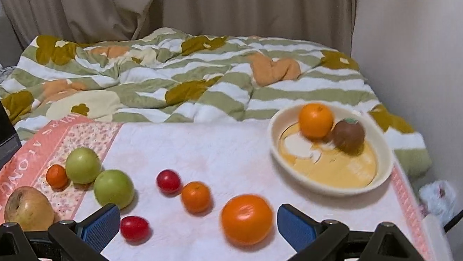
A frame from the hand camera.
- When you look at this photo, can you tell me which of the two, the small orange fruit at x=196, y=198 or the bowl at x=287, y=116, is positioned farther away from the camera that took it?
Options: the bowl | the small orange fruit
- the bowl
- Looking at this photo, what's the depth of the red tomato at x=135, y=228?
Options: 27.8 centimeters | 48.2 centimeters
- 27.8 centimeters
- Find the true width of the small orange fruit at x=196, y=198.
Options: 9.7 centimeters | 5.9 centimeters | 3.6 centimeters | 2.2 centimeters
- 3.6 centimeters
